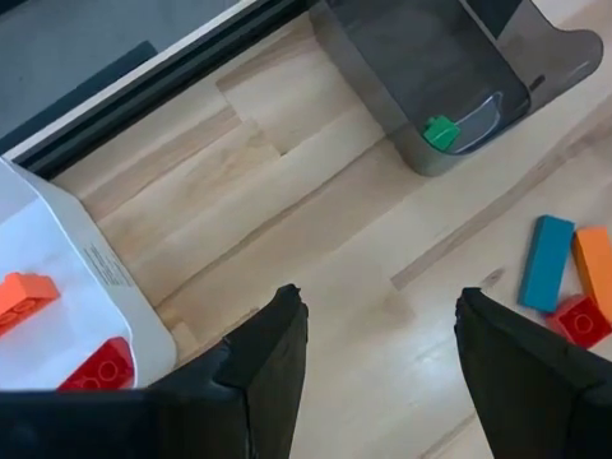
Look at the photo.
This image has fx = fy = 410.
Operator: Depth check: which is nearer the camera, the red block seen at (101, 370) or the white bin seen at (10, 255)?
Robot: the red block
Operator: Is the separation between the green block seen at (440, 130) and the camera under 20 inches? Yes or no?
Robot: yes
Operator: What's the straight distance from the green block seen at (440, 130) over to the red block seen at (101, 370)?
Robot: approximately 11.7 inches
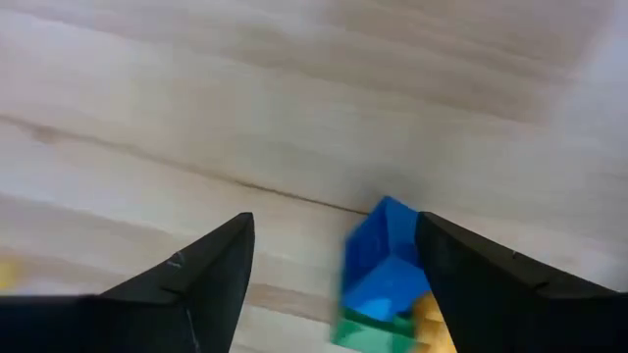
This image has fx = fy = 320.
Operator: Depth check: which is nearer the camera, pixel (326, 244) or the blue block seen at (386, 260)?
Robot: the blue block seen at (386, 260)
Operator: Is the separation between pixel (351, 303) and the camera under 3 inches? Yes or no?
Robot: no
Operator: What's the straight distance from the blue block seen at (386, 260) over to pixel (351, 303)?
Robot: approximately 1.0 inches
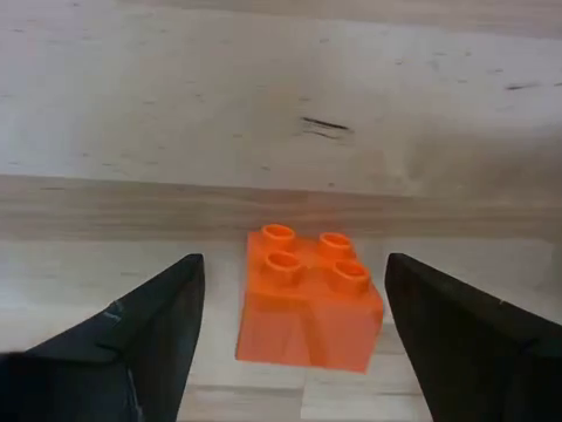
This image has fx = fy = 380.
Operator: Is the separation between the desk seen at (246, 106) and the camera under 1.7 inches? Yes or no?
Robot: no
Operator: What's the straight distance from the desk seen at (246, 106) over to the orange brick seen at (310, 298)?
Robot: approximately 2.0 inches
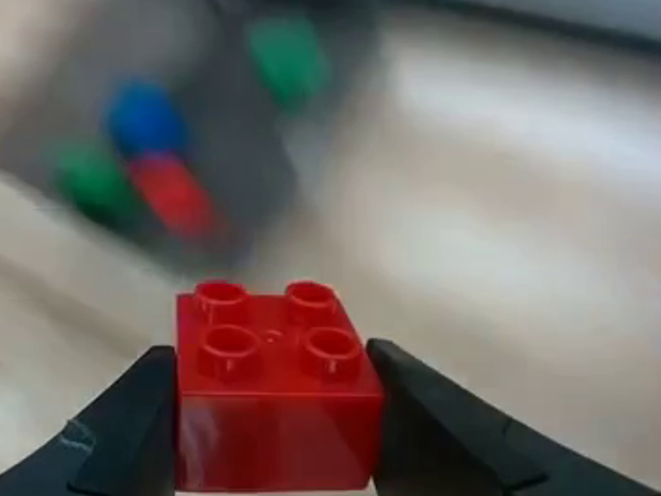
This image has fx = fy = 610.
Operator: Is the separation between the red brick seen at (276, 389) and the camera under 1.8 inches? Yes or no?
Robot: no
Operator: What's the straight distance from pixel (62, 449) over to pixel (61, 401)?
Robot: approximately 11.3 inches
